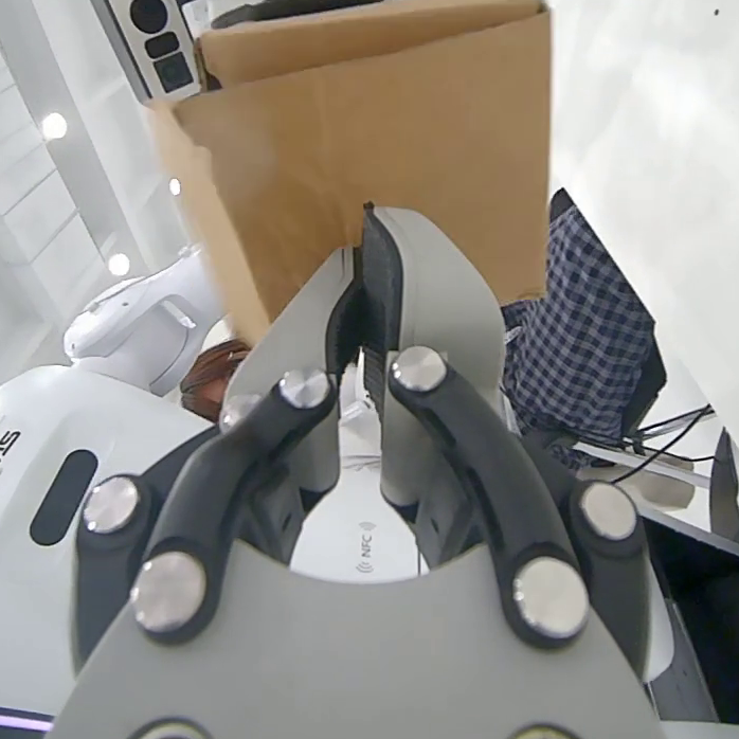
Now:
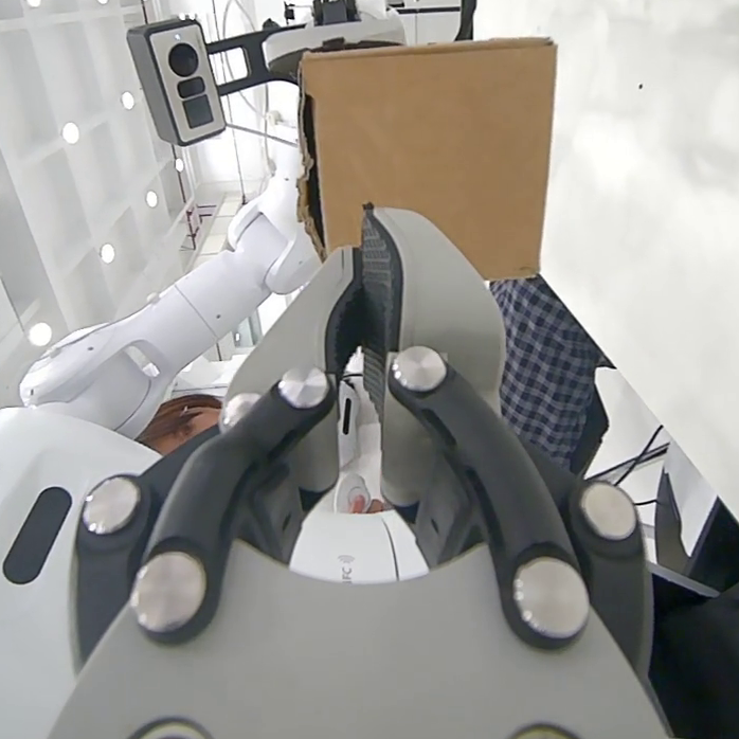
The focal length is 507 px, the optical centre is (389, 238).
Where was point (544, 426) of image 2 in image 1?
[595, 380]
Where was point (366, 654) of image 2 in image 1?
on the gripper
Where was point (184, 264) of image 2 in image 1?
hidden
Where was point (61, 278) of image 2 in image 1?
[135, 211]
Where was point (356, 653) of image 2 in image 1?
on the gripper
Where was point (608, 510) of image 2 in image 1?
on the gripper
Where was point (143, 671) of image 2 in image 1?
on the gripper
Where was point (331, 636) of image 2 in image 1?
on the gripper
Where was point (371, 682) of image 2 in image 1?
on the gripper
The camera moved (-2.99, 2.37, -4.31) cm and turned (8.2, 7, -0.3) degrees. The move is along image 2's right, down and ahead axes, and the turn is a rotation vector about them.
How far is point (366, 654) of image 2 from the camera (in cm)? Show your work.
Same point in image 1: it moves with the camera, so can't triangulate
Estimated depth ≈ 5.0 cm
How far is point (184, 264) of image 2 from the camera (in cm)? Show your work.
Same point in image 1: hidden, so can't triangulate
Estimated depth ≈ 668.3 cm
